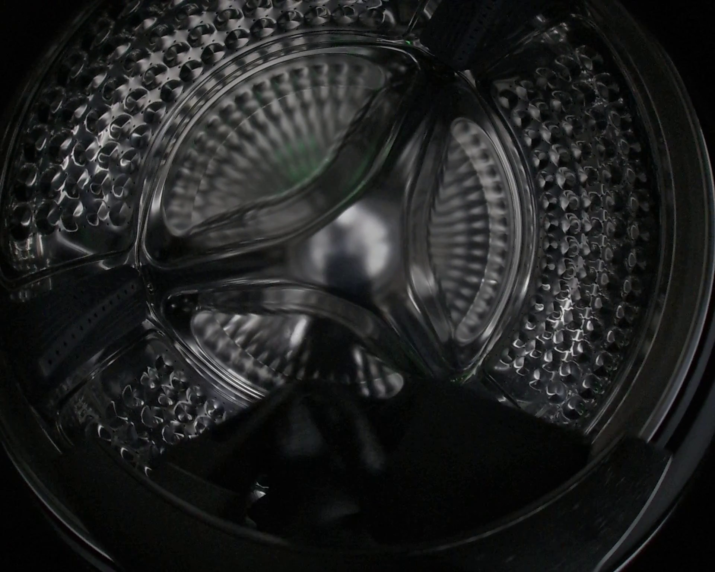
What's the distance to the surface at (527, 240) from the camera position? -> 211 mm
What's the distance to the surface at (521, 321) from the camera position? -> 215 mm
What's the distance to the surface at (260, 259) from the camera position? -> 154 mm
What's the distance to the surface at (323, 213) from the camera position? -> 144 mm
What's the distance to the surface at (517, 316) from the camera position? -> 223 mm
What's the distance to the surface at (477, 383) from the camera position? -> 228 mm
